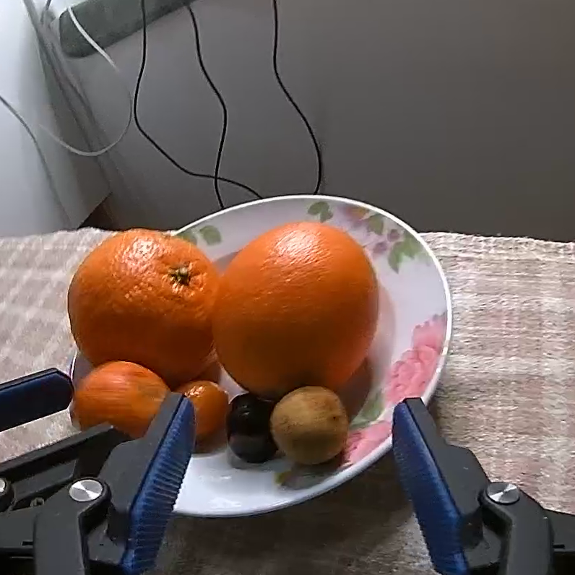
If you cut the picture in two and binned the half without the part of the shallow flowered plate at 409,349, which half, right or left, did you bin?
Left.
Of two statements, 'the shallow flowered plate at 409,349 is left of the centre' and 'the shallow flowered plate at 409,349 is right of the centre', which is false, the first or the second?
The first.
